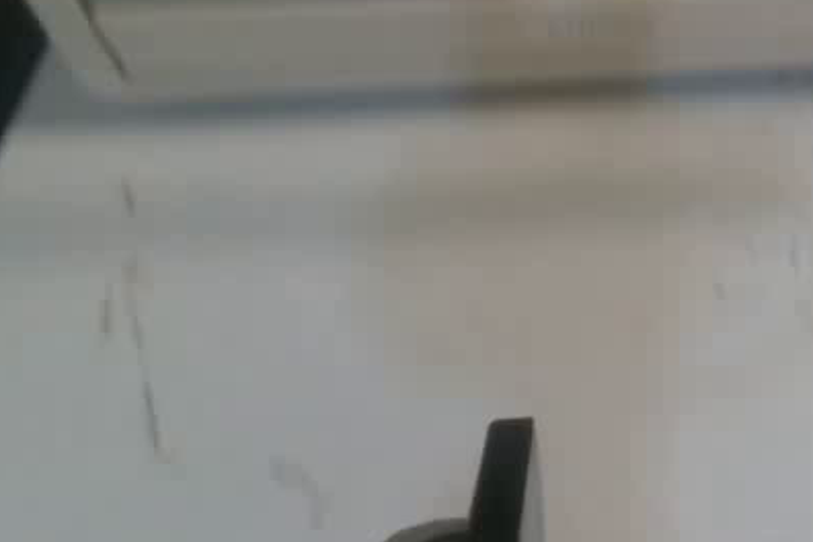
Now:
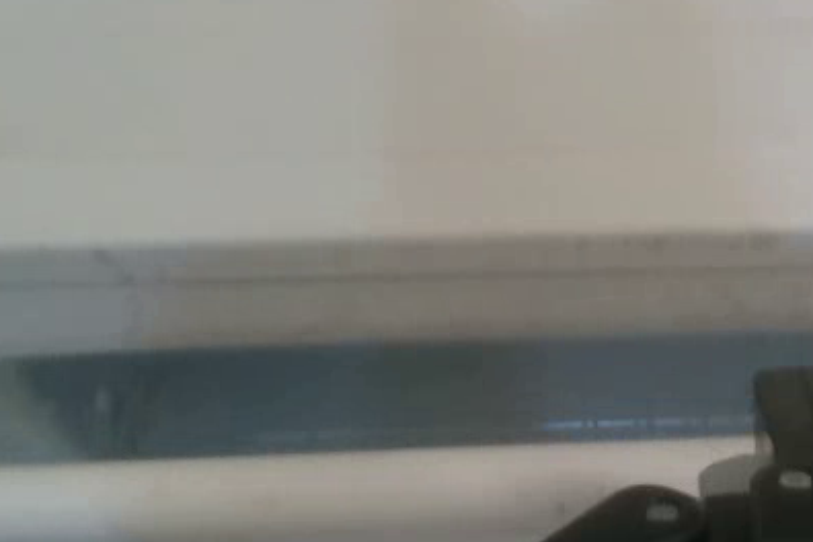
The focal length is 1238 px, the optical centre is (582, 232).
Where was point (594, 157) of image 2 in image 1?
out of view
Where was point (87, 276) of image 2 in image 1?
out of view
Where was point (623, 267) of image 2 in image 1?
out of view
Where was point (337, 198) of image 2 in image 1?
out of view
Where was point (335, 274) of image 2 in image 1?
out of view
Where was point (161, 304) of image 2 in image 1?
out of view
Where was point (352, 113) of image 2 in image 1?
out of view
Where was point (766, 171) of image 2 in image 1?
out of view
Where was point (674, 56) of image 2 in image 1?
out of view
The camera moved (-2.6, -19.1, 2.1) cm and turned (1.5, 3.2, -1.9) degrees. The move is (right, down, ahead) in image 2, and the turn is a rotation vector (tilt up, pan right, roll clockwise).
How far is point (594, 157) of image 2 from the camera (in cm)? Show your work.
In image 1: out of view, so can't triangulate
Depth ~ 26.6 cm
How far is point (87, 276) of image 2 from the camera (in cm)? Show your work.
In image 1: out of view, so can't triangulate
Depth ~ 25.6 cm
